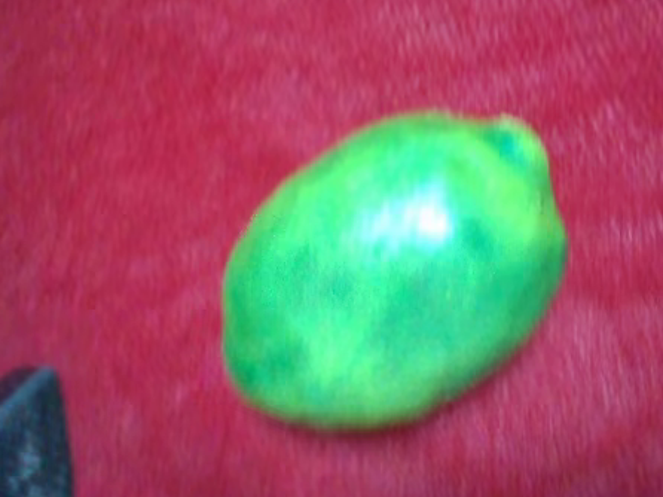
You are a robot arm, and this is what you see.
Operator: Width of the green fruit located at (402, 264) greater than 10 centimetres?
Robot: no
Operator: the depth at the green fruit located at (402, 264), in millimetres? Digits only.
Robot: 178
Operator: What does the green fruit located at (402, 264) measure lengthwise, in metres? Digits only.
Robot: 0.084
